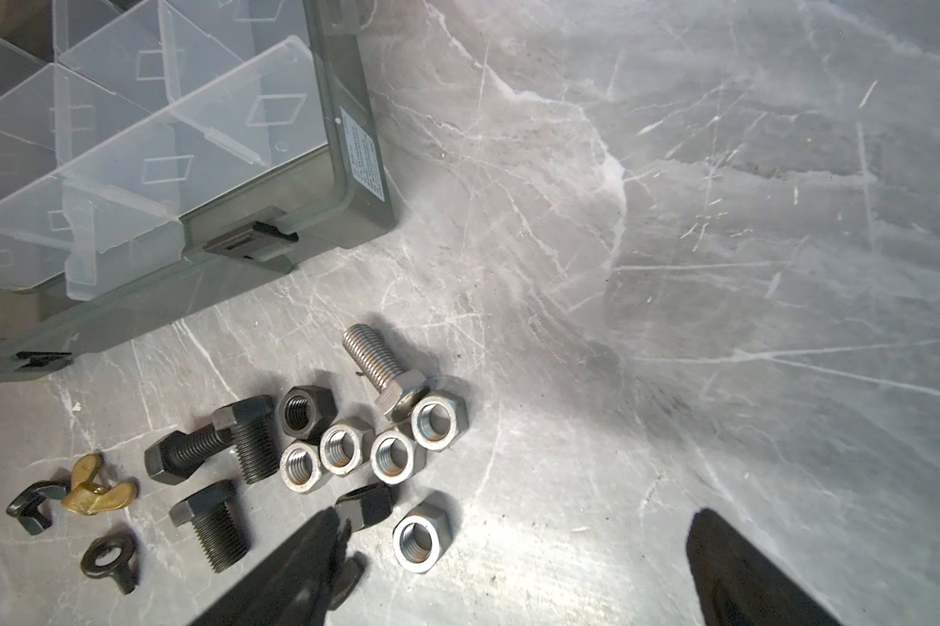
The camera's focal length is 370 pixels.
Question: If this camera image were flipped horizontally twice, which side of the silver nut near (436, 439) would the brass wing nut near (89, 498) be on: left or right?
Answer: left

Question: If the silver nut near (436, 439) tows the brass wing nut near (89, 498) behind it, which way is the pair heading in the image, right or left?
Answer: right

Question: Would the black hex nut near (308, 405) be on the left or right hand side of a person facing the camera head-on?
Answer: right

